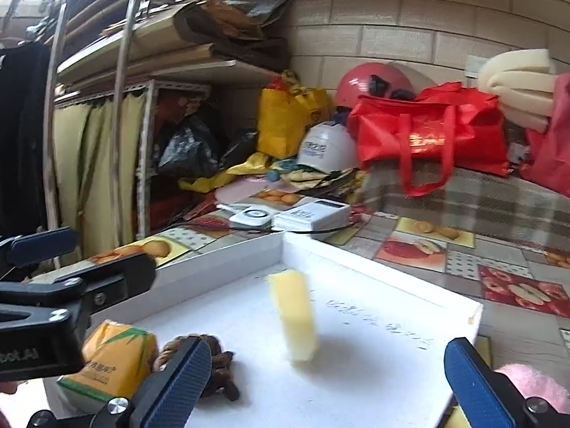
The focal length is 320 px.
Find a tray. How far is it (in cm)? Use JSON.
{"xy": [381, 275], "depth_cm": 31.8}
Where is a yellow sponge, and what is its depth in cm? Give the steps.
Position in the image: (297, 321)
Opposite edges: (279, 321), (314, 311)
Size in the image = sqrt((314 - 279)^2 + (321 - 311)^2) = 36 px
Real size: about 2.6 cm
Distance from the camera = focal length * real size / size in the image = 320 * 2.6 / 36 = 23.1 cm
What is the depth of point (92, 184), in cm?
109.7
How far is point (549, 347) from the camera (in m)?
0.27
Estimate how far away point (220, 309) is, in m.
0.29
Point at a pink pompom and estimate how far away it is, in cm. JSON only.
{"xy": [535, 384], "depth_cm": 15.1}
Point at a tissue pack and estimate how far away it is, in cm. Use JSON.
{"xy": [114, 359], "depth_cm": 16.4}
